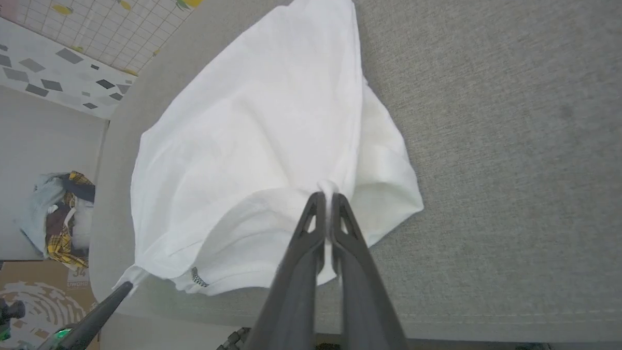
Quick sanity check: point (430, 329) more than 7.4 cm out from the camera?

yep

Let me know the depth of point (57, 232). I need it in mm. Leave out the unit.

1236

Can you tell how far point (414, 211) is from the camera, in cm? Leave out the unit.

15.6

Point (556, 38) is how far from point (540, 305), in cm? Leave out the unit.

13.7

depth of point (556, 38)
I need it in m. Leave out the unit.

0.126

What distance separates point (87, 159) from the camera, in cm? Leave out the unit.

179.1

